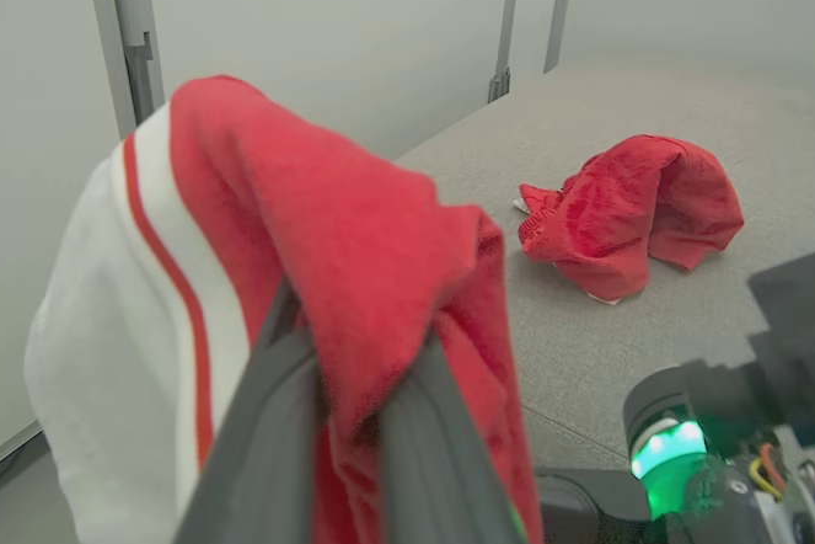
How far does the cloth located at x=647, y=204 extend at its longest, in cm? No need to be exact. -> 17cm
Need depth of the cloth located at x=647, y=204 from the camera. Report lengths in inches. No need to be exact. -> 18in
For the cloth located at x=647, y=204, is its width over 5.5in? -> no
